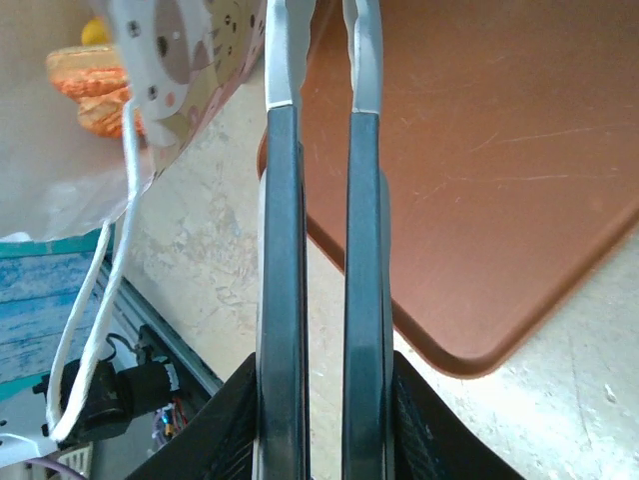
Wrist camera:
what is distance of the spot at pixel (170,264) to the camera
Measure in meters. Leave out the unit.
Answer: 0.529
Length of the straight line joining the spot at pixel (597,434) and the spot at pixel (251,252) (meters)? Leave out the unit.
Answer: 0.310
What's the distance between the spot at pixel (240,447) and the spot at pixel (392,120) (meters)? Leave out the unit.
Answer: 0.253
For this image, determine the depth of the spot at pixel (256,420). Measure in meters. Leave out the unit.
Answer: 0.080
